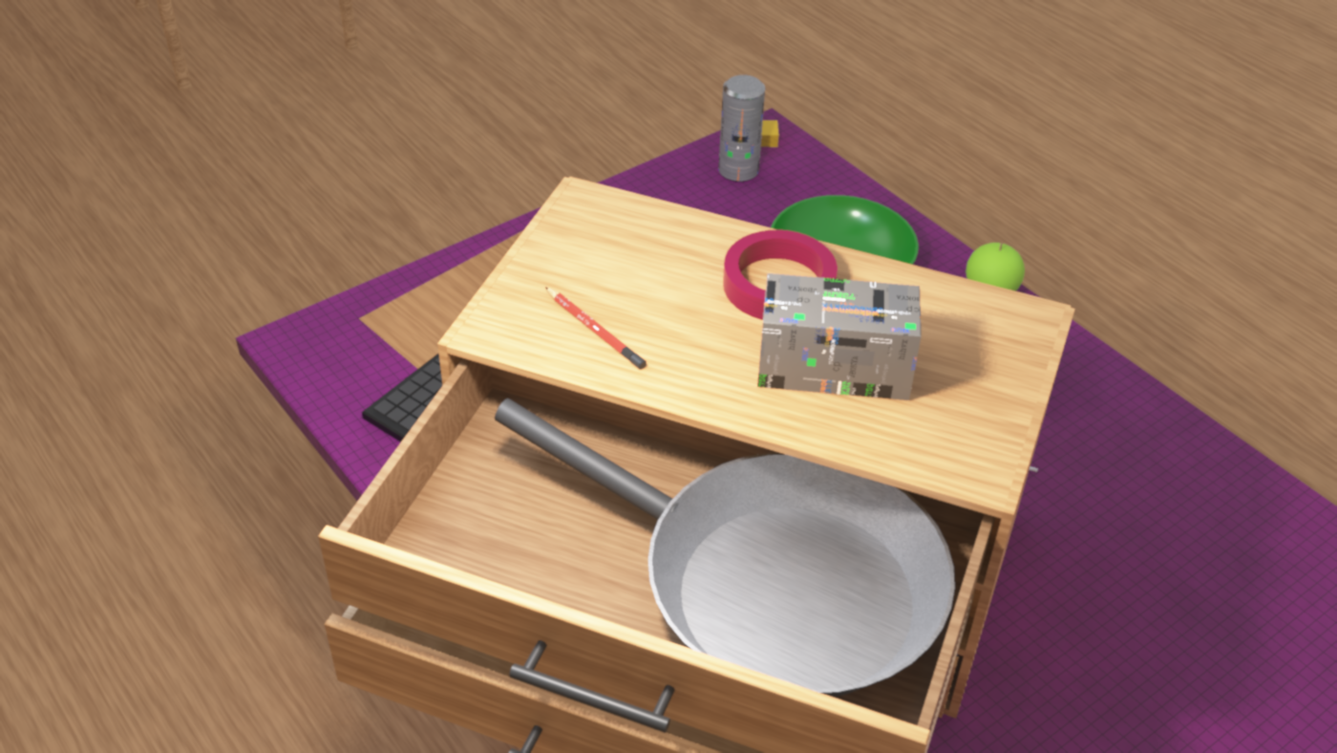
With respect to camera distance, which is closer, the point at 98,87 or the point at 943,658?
the point at 943,658

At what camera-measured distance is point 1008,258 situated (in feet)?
5.596

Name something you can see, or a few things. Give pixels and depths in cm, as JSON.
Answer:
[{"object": "pencil", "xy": [598, 329], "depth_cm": 125.8}]

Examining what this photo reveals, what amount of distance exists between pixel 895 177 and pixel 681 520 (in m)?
1.925

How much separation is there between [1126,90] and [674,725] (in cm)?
246.5

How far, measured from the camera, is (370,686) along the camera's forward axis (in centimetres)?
120.3

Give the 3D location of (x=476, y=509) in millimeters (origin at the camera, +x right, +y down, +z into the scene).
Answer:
(-163, 113, 1235)

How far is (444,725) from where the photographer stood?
80.04 inches

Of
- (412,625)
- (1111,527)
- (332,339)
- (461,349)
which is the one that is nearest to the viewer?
(412,625)

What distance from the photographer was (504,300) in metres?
1.296

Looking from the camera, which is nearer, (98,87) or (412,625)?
(412,625)

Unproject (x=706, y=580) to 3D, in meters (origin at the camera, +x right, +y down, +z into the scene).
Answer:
(0.031, 0.165, 1.181)

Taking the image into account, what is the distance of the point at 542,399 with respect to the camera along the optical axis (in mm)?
1325

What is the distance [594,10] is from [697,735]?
2.541 m

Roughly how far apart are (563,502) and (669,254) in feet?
0.852

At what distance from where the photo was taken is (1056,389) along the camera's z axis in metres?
1.635

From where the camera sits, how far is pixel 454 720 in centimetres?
118.7

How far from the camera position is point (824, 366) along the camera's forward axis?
1.198 meters
